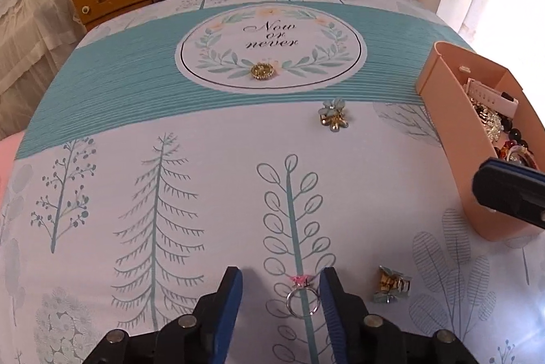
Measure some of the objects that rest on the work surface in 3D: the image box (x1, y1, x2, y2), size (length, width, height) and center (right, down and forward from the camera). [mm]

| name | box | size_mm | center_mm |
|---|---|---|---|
| small hair claw clip | [373, 266, 411, 304] | [18, 18, 16] | [62, 52, 109] |

